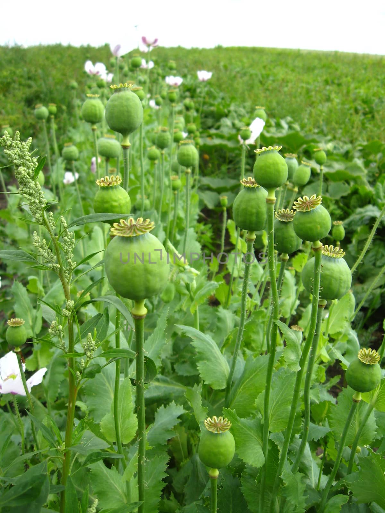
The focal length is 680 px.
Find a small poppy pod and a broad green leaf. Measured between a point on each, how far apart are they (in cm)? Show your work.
Small poppy pod: at (124, 111), depth ≈ 58.0 cm
Broad green leaf: at (123, 416), depth ≈ 61.4 cm
Gap in the image plane ≈ 26.8 cm
Depth gap = 61.4 − 58.0 = 3.4 cm
Total distance = √(gap in the image plane² + depth gap²) = √(26.8² + 3.4²) = 27.0 cm
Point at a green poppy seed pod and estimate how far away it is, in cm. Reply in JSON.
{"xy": [139, 265], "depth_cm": 42.2}
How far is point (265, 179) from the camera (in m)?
0.50
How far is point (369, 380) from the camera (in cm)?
53.2
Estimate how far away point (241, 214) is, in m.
0.55
